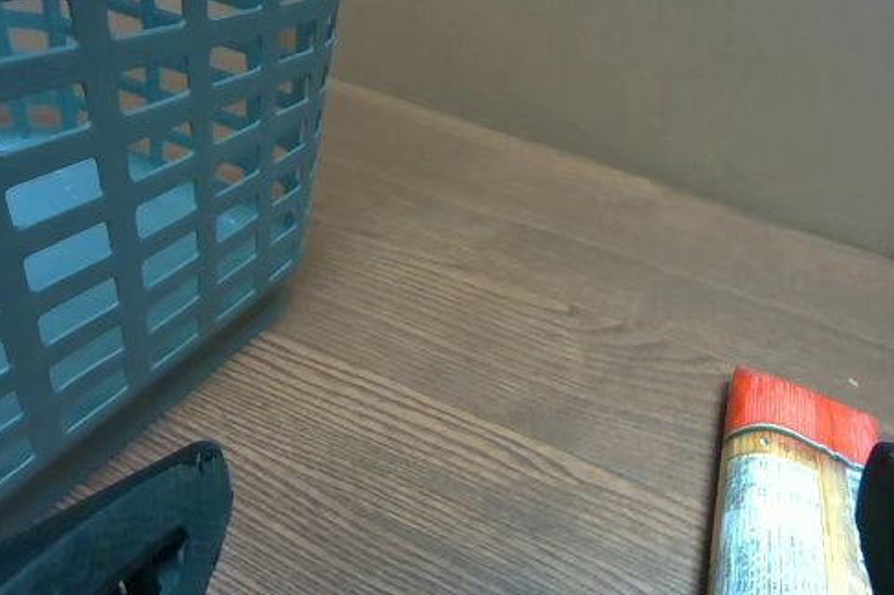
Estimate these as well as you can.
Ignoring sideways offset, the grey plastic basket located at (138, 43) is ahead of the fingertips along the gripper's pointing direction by 11.0 centimetres.
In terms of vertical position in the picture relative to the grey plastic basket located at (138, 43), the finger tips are further down.
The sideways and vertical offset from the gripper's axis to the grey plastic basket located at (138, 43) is 11.3 centimetres to the left and 5.5 centimetres up.
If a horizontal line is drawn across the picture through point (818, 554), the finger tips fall above it.
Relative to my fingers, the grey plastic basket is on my left.
